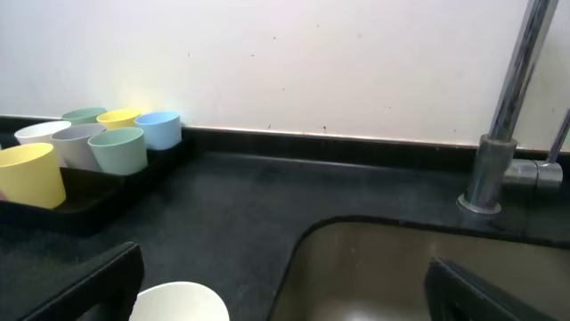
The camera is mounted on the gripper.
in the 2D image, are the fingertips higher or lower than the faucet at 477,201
lower
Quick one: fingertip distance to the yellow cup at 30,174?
44.2 cm
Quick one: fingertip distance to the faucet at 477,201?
38.9 cm
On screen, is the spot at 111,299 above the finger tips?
no
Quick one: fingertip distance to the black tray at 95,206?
36.7 cm
